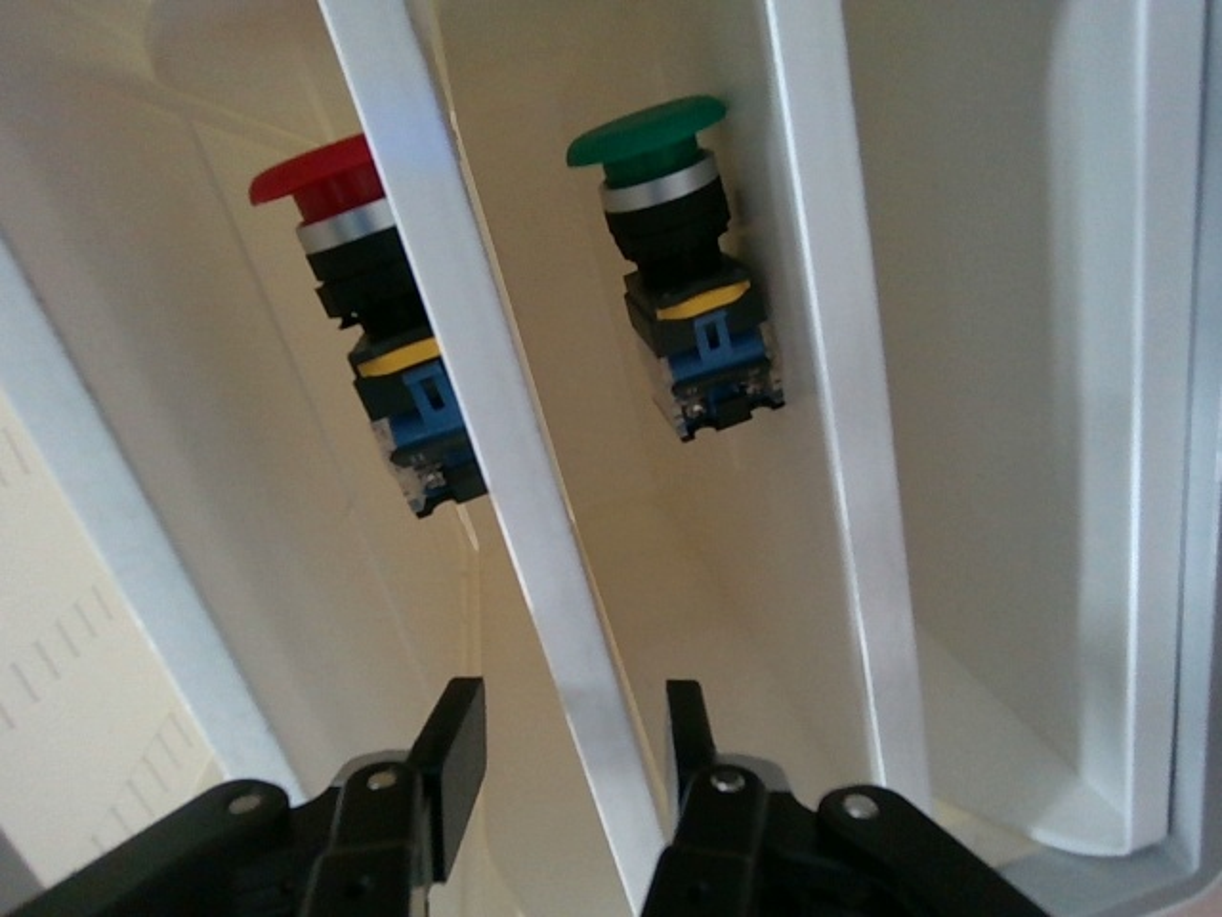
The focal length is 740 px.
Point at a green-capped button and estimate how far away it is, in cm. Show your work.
Position in the image: (646, 144)
Opposite edges: (585, 165), (719, 121)
Apparent size = sqrt((719 - 585)^2 + (165 - 121)^2) = 141 px
Physical size: about 3.1 cm
Depth = focal length * physical size / apparent size = 740 * 3.1 / 141 = 16.3 cm
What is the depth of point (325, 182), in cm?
13.6
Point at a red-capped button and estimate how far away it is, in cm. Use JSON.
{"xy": [329, 180], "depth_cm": 13.6}
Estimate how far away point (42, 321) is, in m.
0.111
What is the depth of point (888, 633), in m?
0.158
